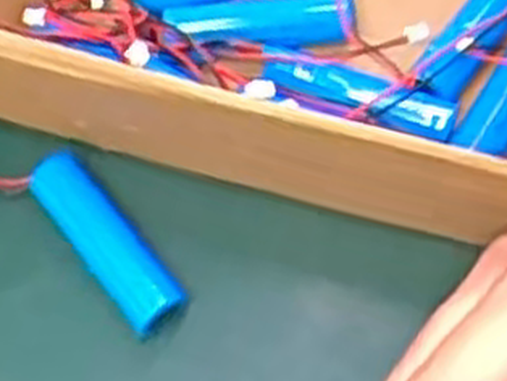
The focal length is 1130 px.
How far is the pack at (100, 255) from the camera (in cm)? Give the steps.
Edge pixels: (43, 159), (165, 320)
True span ≈ 6.6 cm
Span in the image = √((165 − 43)² + (320 − 159)²) = 202 px
Depth = focal length × true span / span in the image = 1130 × 6.6 / 202 = 36.9 cm
